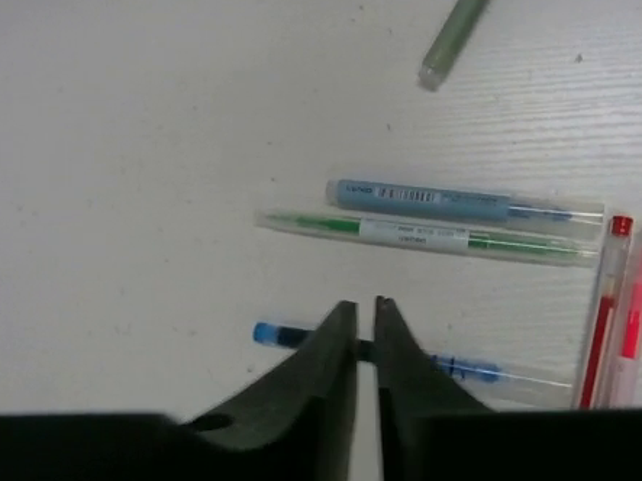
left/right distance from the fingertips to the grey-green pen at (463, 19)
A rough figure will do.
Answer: right 4 cm
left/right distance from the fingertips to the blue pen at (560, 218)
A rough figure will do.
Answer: right 8 cm
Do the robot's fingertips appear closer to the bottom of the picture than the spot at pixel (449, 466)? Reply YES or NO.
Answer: NO
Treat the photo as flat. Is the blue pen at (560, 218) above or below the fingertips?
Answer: above
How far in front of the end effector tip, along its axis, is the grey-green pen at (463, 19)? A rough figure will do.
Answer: 15 cm
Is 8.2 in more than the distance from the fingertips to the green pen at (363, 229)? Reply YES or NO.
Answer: YES
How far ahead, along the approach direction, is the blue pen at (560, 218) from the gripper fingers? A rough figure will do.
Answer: 8 cm
